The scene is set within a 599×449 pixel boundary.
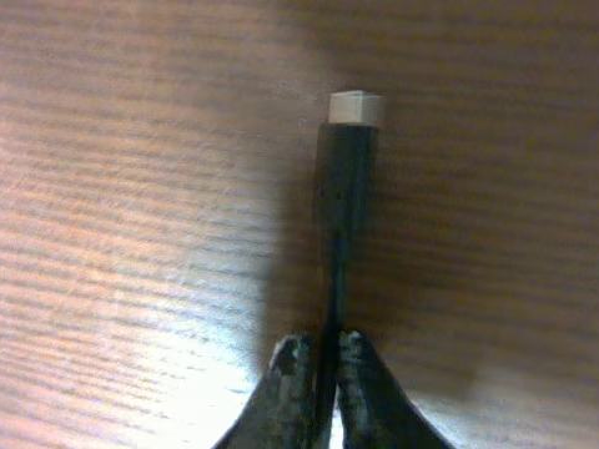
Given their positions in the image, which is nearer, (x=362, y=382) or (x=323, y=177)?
(x=362, y=382)

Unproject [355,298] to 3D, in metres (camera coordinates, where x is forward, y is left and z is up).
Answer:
(0.094, -0.013, -0.017)

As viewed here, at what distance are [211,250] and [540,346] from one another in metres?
0.08

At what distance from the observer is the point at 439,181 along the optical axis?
0.288 ft

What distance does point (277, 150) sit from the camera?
0.09m

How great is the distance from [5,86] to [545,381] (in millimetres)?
150

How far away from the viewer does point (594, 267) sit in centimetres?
8.4

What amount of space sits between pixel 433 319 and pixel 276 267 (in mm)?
38

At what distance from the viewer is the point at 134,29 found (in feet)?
0.32

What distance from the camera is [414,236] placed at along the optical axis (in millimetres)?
90

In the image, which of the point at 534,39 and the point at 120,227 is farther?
the point at 120,227

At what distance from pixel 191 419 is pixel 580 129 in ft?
0.38

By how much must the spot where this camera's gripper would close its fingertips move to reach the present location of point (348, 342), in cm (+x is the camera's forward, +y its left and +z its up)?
(-0.7, -0.8, 0.9)

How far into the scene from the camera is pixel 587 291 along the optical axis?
0.08 m

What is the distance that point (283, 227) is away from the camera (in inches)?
3.78

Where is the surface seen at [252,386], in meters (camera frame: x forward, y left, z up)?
(0.102, 0.012, -0.041)

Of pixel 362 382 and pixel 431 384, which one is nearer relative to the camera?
pixel 362 382

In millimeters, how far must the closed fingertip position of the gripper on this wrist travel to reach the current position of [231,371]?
22

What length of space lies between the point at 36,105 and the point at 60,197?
2.4 cm

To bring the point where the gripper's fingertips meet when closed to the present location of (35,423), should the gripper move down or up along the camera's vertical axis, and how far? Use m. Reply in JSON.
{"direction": "down", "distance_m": 0.022}

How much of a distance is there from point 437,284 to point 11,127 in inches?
4.52

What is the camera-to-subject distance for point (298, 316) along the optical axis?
9.8 cm

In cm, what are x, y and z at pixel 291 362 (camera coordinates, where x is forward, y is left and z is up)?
(8.2, 0.2, -2.8)

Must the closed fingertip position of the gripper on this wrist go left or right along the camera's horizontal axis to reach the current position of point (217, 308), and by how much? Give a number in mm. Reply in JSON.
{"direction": "left", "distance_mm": 23}

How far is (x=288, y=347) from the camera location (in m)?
0.09
